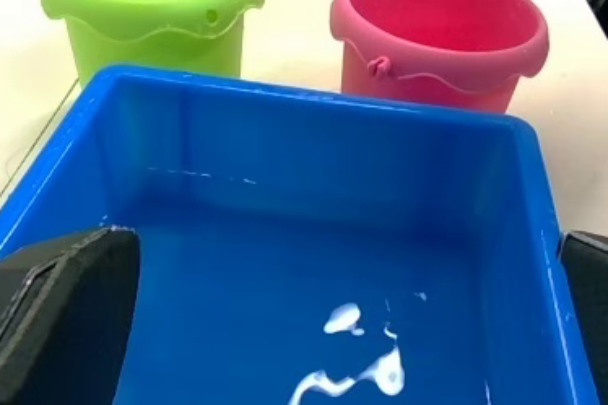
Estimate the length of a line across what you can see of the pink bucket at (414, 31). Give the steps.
Actual size ~ 10.3 cm
Edges: (330, 21), (546, 49)
Size in the image = sqrt((546 - 330)**2 + (49 - 21)**2) = 218 px
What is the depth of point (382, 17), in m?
0.36
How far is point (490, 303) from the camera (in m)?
0.26
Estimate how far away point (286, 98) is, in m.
0.27
